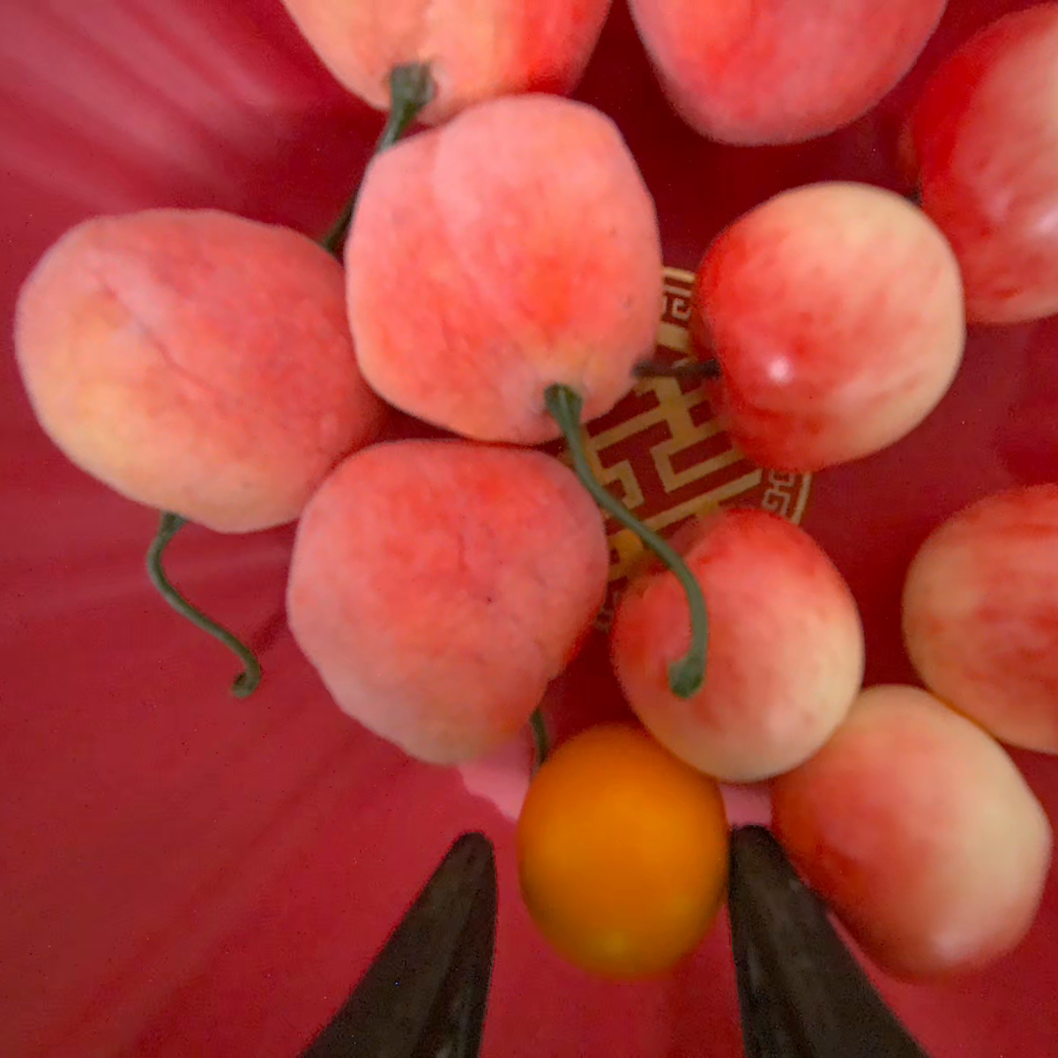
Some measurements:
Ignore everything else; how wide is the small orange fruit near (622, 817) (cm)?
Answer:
2.9 centimetres.
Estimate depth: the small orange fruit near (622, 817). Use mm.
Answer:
77 millimetres.
